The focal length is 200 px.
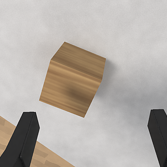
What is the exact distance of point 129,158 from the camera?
0.289 metres

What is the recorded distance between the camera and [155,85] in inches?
8.66

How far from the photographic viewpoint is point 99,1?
0.609ft

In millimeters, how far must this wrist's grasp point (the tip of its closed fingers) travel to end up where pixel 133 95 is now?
112

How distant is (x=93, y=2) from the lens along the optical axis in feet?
0.615

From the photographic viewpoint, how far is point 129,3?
0.597 feet

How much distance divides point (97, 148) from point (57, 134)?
6.2cm

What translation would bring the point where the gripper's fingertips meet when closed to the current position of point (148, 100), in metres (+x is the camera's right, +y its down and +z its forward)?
(0.070, -0.004, 0.098)

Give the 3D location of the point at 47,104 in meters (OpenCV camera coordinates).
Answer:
(-0.048, 0.028, 0.262)

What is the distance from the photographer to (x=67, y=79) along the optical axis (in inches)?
7.05

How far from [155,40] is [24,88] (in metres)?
0.167

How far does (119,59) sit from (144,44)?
0.031 meters

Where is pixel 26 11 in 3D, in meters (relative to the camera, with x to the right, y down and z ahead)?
(-0.058, -0.073, 0.203)

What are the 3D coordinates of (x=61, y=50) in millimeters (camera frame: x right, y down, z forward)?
(-21, -32, 193)

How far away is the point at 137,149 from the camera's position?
0.277 m

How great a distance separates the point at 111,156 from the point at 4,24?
0.228 m

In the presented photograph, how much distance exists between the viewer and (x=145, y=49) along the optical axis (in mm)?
202

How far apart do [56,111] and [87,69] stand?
107 mm

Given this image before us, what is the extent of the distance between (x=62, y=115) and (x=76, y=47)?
10.1cm

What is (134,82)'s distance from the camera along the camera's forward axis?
0.223 metres
